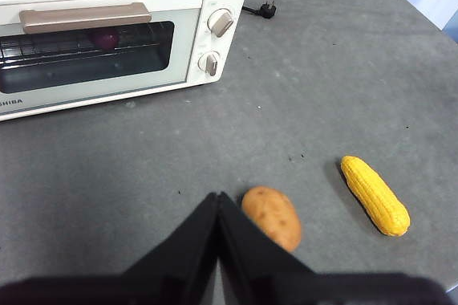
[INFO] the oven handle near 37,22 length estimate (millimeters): 132
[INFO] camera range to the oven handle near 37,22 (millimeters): 367
